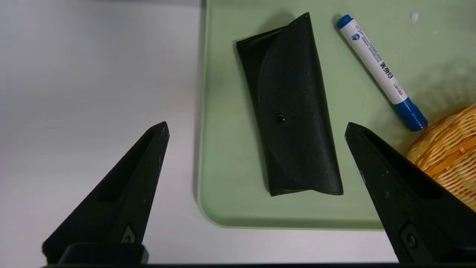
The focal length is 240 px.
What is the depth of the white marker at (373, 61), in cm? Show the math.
Physical size ≈ 14.4 cm
Edge pixels: (342, 17), (421, 129)
Size in the image = sqrt((421 - 342)^2 + (129 - 17)^2) = 137 px
Depth = focal length * physical size / size in the image = 240 * 14.4 / 137 = 25.2 cm
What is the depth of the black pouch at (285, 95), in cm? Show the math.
Physical size ≈ 15.8 cm
Edge pixels: (272, 30), (306, 190)
Size in the image = sqrt((306 - 272)^2 + (190 - 30)^2) = 164 px
Depth = focal length * physical size / size in the image = 240 * 15.8 / 164 = 23.1 cm
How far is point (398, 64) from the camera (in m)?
0.26
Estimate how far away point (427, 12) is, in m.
0.26
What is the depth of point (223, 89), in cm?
25.0
